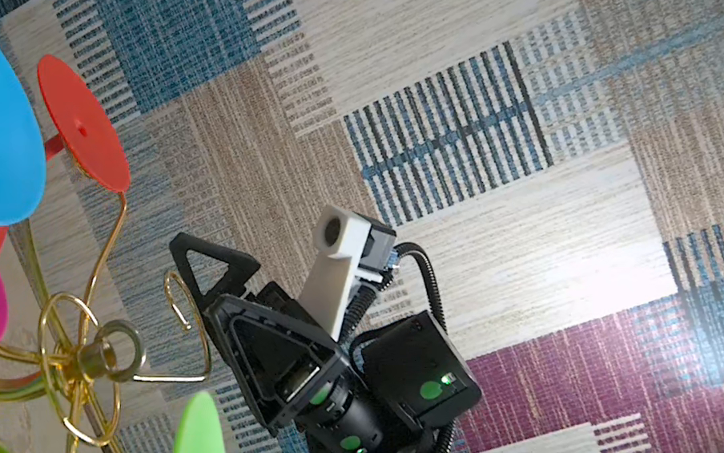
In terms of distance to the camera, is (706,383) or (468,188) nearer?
(468,188)

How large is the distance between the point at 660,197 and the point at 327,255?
1.858 ft

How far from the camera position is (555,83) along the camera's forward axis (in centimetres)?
78.6

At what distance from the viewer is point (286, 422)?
1.155ft

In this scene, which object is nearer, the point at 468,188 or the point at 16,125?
the point at 16,125

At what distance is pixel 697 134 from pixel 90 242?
2.614 ft

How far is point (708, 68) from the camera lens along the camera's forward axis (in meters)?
0.804

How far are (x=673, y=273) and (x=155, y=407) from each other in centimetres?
72.1

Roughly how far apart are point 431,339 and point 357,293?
0.077m

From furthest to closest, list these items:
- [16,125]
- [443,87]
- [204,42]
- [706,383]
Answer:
[706,383], [443,87], [204,42], [16,125]

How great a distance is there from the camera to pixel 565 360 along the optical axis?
868 millimetres

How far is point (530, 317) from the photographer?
0.849 meters

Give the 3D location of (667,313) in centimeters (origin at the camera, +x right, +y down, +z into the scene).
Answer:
(36.0, 10.2, 86.8)

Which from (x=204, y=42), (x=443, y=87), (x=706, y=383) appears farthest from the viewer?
(x=706, y=383)

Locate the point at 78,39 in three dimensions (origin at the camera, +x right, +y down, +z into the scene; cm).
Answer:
(-40.4, -25.7, 69.6)

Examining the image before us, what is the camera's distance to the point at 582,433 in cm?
89.7

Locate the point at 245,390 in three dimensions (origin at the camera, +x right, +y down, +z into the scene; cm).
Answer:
(-7.4, 9.7, 34.1)

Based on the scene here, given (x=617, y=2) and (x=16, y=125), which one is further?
(x=617, y=2)

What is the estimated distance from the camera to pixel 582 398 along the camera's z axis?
34.81 inches

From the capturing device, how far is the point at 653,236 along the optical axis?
841 millimetres

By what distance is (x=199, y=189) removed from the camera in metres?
0.759

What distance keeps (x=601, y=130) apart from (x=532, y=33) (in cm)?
14.0

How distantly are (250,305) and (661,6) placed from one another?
2.196 ft
